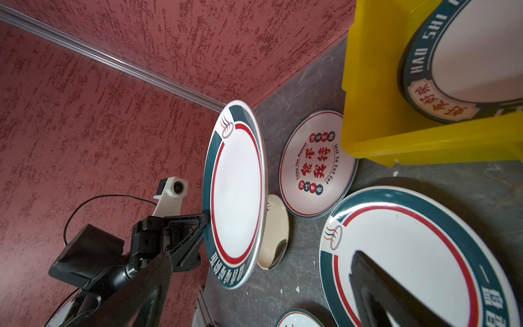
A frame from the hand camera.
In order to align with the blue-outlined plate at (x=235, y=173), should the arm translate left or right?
left
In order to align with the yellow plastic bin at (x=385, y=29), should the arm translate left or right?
right
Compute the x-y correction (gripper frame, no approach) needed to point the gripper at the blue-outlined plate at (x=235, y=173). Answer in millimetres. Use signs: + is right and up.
[-25, -25]
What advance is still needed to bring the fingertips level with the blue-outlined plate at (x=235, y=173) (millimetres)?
128
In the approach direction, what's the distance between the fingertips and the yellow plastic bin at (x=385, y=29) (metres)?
0.221
